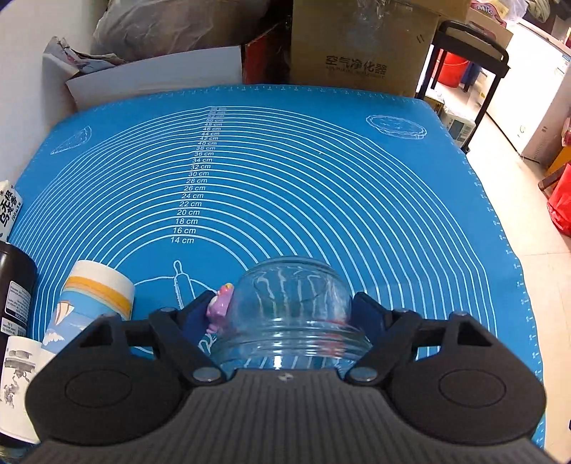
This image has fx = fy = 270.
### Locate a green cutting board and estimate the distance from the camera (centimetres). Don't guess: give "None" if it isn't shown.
None

